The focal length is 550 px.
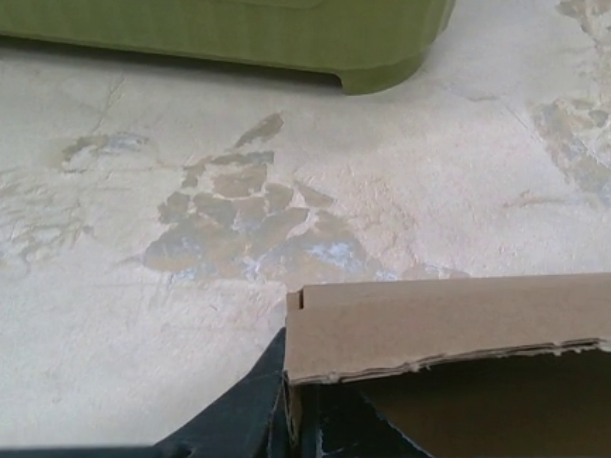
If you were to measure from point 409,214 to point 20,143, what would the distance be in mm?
212

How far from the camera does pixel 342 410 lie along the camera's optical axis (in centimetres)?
9.1

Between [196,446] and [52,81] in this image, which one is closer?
[196,446]

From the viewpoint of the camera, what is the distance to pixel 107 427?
21.9cm

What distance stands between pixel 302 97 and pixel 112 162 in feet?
0.37

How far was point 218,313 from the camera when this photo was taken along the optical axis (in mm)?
248

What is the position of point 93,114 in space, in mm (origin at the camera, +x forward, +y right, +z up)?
(318, -118, 64)

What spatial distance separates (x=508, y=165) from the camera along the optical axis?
0.981ft

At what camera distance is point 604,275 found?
25.9cm

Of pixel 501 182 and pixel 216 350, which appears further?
pixel 501 182

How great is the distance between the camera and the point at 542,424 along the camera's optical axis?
8.35 inches

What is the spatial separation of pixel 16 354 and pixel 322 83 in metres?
0.22

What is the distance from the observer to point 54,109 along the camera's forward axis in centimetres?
32.1

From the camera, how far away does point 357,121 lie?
12.50 inches

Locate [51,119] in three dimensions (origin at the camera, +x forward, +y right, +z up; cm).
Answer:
(31.6, -14.1, 6.1)

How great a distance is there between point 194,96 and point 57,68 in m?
0.09

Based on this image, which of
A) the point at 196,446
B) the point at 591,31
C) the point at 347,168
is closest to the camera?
the point at 196,446

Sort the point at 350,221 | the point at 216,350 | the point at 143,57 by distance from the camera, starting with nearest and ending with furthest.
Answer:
the point at 216,350 → the point at 350,221 → the point at 143,57

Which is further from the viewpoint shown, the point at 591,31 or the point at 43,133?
the point at 591,31

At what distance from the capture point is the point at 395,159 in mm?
301

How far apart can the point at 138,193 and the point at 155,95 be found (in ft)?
0.24

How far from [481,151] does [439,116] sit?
0.111 ft

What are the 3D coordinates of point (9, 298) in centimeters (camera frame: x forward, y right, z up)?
(25.2, -13.3, -3.1)
